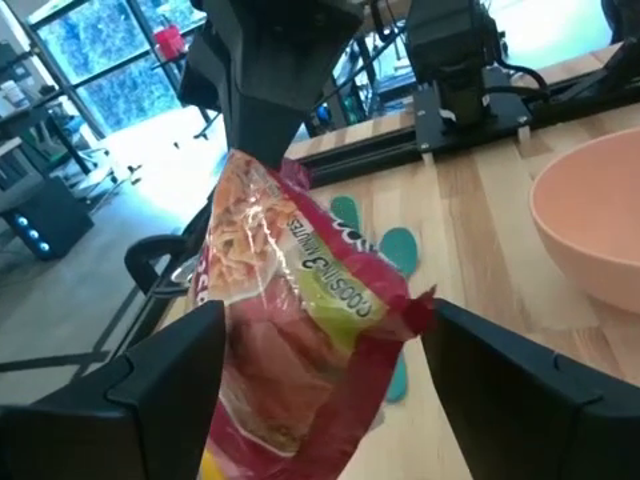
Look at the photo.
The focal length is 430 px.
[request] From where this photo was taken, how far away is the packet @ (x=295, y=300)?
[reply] 0.10 m
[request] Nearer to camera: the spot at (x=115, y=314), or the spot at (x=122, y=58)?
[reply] The spot at (x=115, y=314)
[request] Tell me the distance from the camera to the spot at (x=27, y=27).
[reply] 4.25 m
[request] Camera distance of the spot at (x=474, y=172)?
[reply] 0.49 m
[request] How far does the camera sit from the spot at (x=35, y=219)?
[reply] 3.17 m
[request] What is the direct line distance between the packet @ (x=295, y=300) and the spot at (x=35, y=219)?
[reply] 3.77 m
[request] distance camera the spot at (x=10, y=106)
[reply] 3.52 m
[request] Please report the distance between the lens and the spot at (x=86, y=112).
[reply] 4.75 m
